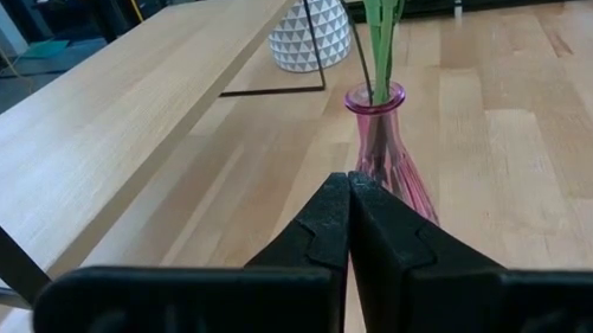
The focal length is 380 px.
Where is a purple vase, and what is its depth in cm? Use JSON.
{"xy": [386, 162], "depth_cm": 23.7}
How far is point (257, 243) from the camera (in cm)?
34.3
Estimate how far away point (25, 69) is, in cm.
351.2
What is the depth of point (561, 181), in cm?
32.6
